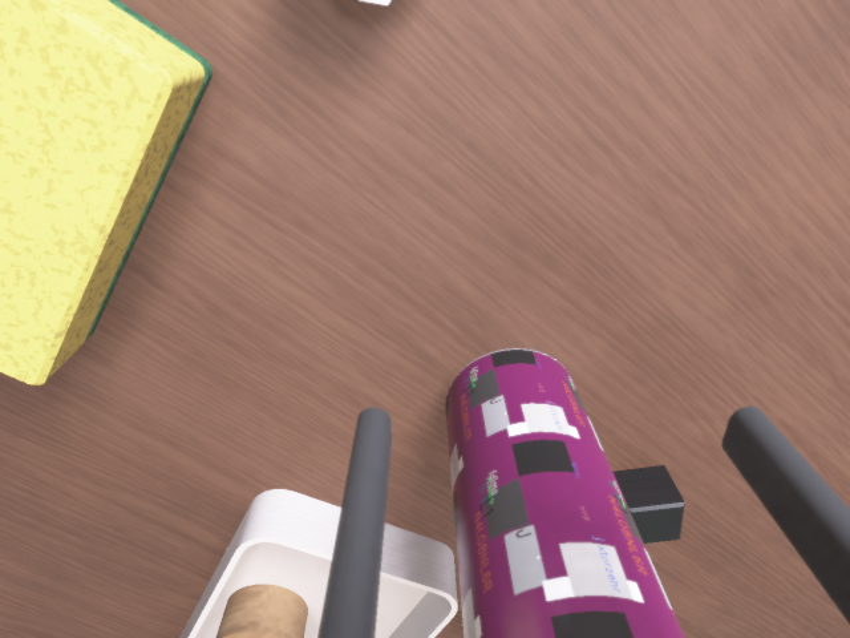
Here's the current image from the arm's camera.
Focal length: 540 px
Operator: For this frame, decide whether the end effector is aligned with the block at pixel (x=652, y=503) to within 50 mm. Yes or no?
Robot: no
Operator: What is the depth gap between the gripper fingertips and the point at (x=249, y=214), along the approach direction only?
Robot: Counting only the direction the gripper points, the point at (x=249, y=214) is ahead of the jaw tips by 97 mm.
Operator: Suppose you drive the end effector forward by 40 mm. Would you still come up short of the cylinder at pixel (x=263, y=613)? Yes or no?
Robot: yes
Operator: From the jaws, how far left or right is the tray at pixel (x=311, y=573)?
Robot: With respect to the gripper tips, the lateral displacement of the tray at pixel (x=311, y=573) is 83 mm to the left.
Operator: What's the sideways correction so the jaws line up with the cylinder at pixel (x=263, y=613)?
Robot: I need to move sideways to line up with the cylinder at pixel (x=263, y=613), and the move is 104 mm to the left.
